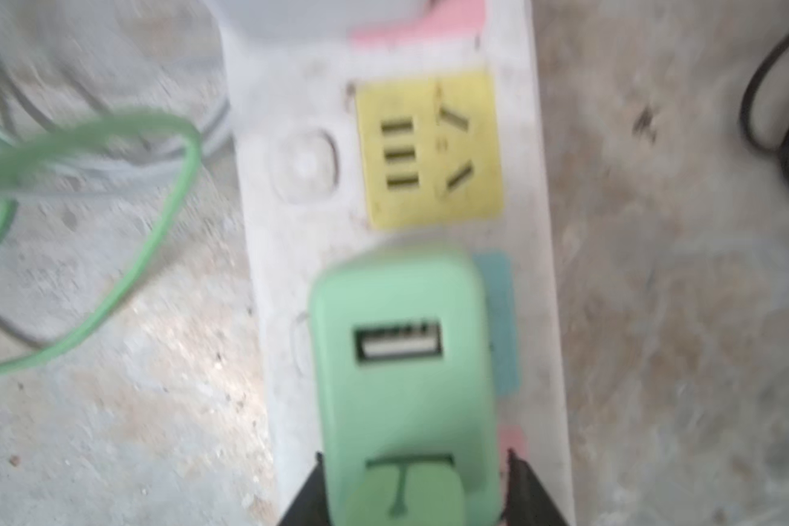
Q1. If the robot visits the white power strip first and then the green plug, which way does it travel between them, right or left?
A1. Right.

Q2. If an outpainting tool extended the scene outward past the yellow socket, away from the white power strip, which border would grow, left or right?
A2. Right.

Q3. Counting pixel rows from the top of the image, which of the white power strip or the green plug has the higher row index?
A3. The green plug.

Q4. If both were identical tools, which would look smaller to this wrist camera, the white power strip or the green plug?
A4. The white power strip.

